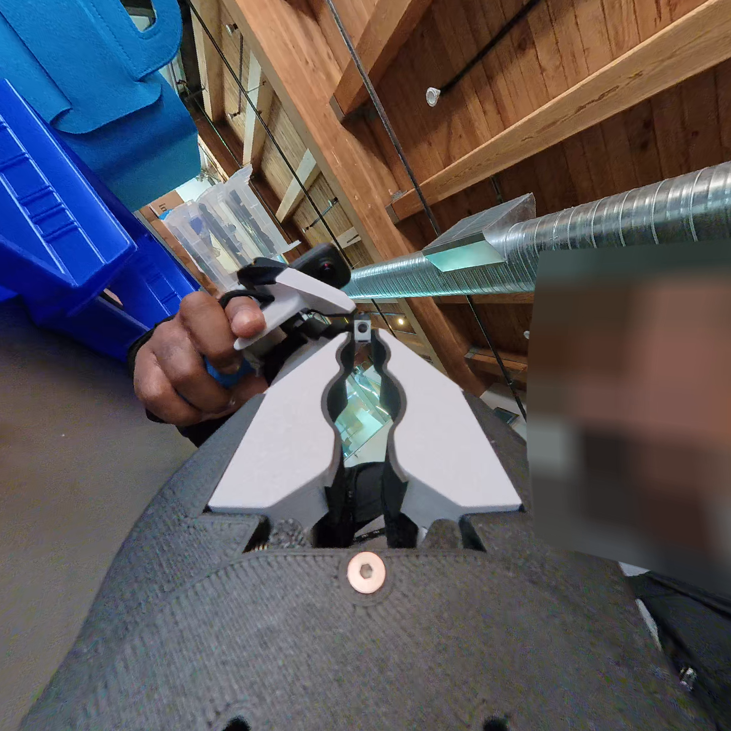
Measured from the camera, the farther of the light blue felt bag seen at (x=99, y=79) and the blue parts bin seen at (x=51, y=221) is the light blue felt bag.
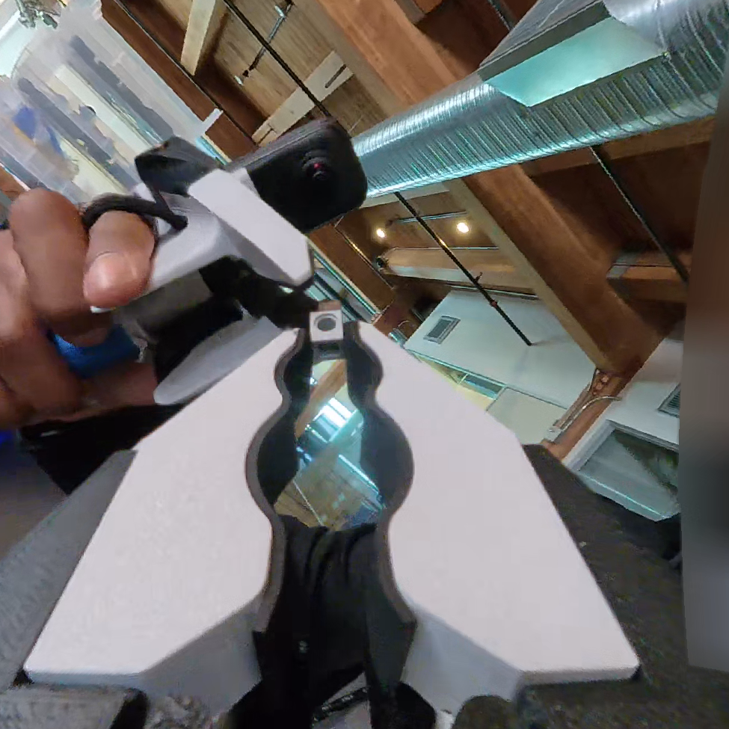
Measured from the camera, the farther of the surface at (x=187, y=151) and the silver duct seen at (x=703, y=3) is the silver duct seen at (x=703, y=3).
